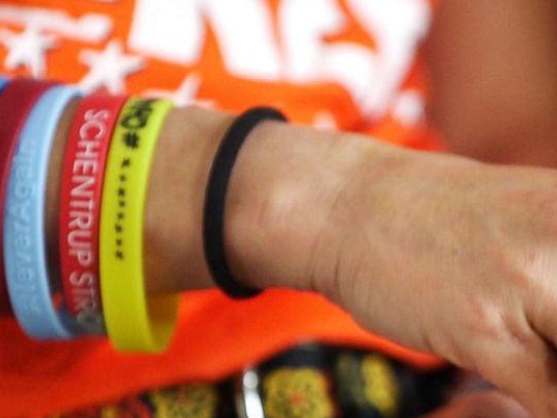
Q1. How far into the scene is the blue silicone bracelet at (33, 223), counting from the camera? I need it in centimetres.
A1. 41.3 cm

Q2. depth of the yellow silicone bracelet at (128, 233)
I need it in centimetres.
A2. 41.3 cm

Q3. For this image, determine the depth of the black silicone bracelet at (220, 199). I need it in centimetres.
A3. 41.4 cm

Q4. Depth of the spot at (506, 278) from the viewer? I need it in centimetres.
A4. 39.5 cm

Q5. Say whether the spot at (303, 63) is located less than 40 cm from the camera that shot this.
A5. nope

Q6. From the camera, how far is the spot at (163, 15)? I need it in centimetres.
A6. 48.6 cm

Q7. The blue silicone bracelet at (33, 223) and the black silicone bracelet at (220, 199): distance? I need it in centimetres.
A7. 5.1 cm

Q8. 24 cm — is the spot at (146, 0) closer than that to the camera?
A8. nope

